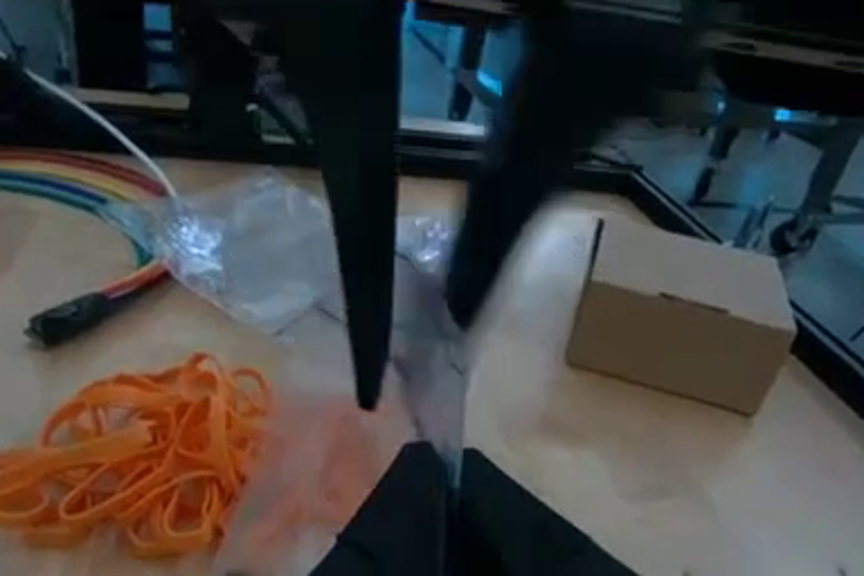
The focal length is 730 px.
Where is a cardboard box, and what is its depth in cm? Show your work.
Location: (685, 329)
Endpoints: (584, 290), (791, 343)
Apparent span = √((791 - 584)² + (343 - 290)²) = 214 px
Physical span ≈ 10.3 cm
Distance = focal length × physical span / apparent span = 730 × 10.3 / 214 = 35.1 cm
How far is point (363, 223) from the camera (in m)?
0.133
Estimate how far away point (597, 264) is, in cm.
39.6
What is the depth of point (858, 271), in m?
2.550
